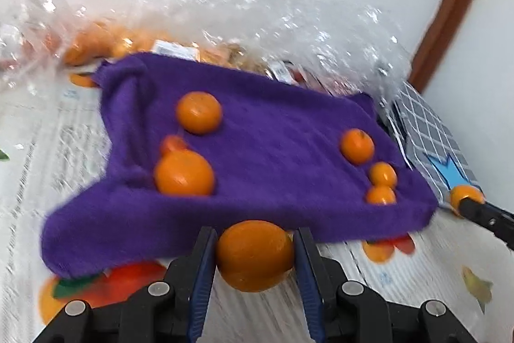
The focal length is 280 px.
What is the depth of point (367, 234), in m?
0.234
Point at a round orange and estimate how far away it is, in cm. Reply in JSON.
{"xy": [255, 255], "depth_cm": 10.7}
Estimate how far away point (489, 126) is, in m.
0.511
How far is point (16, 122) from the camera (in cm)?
17.9
